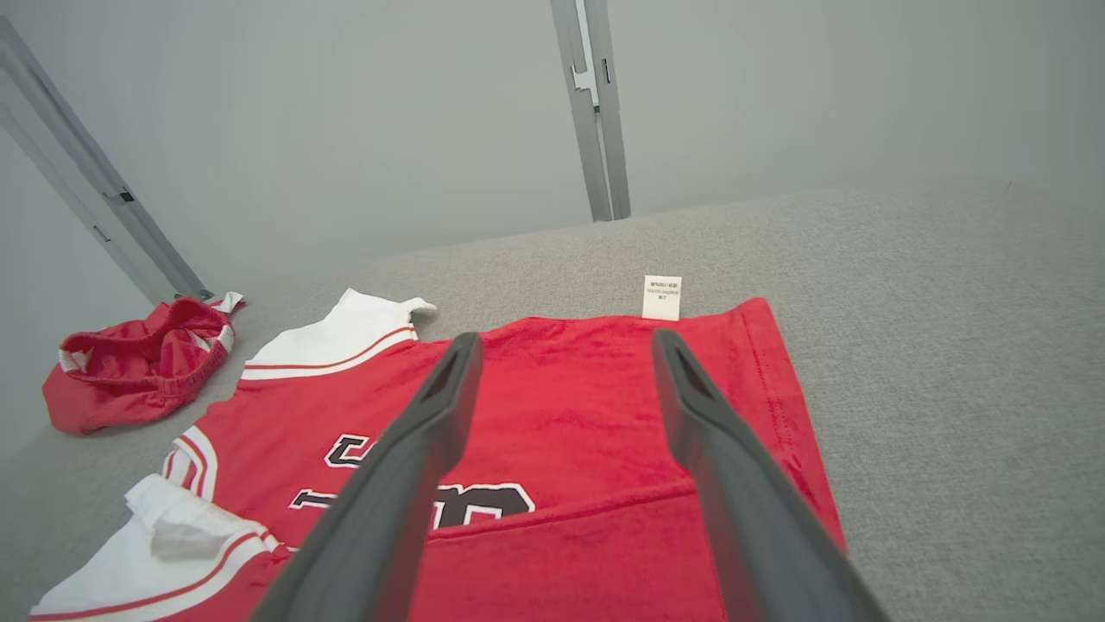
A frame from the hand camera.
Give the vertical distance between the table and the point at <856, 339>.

Roughly 0 mm.

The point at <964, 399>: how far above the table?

Roughly 0 mm.

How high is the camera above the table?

Roughly 200 mm.

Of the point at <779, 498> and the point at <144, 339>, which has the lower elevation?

The point at <144, 339>.

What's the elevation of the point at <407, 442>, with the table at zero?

Roughly 143 mm.

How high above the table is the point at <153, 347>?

Roughly 20 mm.

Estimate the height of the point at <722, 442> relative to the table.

Roughly 133 mm.

